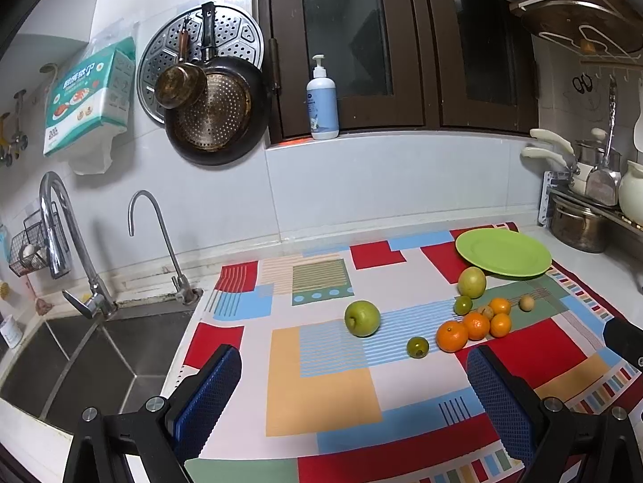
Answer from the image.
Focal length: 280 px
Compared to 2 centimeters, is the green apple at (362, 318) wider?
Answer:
yep
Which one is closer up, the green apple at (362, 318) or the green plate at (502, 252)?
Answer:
The green apple is nearer.
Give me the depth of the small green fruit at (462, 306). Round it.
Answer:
38 centimeters.
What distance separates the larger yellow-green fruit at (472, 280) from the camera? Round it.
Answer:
The depth is 41 centimeters.
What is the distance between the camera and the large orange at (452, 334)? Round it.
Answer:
Looks like 32 centimeters.
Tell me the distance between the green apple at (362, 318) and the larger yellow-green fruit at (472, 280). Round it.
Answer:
I'd say 19 centimeters.
